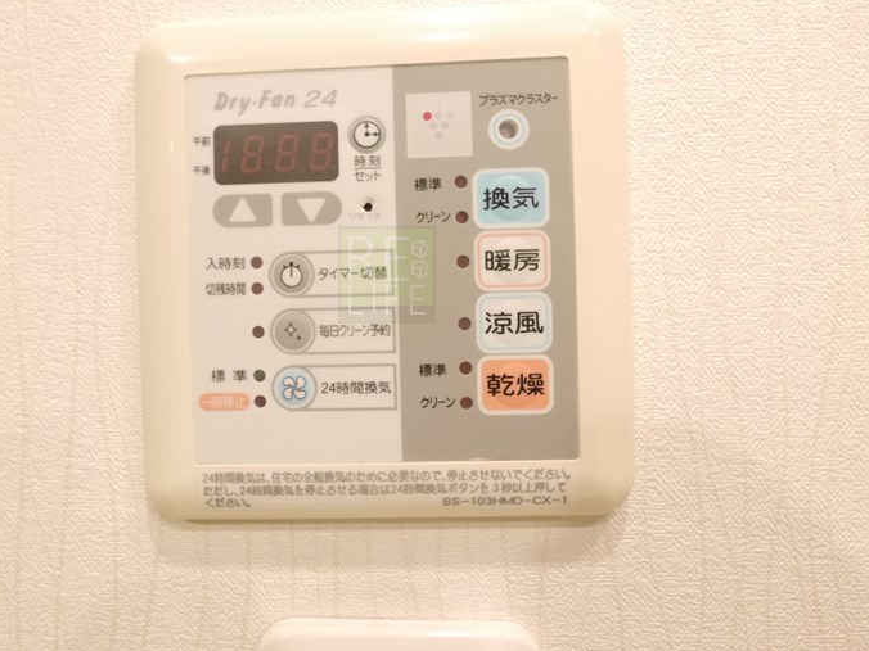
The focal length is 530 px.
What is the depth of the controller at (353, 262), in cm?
12.2
